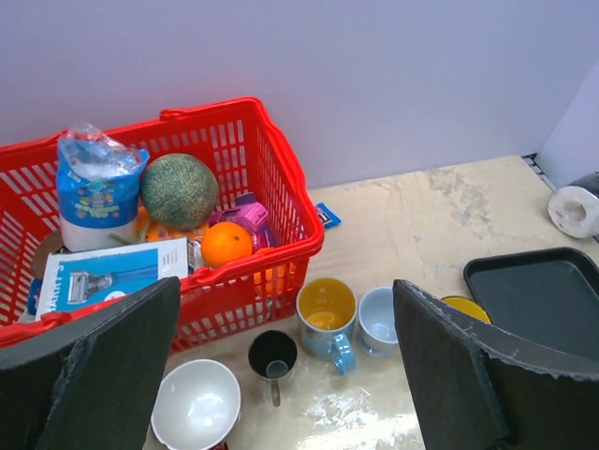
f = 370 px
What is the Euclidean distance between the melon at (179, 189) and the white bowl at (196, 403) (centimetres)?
30.9 centimetres
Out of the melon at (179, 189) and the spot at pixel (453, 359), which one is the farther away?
the melon at (179, 189)
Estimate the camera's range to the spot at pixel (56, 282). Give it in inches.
19.0 inches
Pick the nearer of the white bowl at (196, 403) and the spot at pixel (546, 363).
the spot at pixel (546, 363)
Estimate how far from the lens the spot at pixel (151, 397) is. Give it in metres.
0.119 metres
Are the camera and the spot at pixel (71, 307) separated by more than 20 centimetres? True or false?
true
